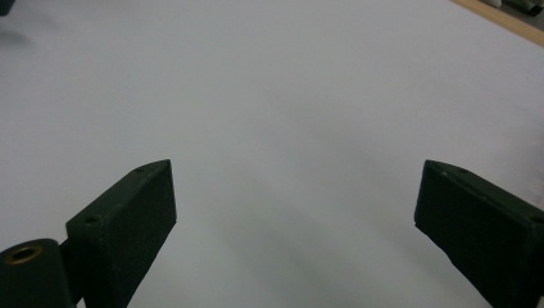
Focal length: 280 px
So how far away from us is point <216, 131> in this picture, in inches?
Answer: 8.0 inches.
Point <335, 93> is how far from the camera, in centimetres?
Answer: 24.0 centimetres.
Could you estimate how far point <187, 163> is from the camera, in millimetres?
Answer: 188 millimetres.
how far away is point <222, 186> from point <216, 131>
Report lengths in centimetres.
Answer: 4.4 centimetres.
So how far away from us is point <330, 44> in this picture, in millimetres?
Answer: 275 millimetres.
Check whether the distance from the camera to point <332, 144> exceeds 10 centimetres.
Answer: Yes.
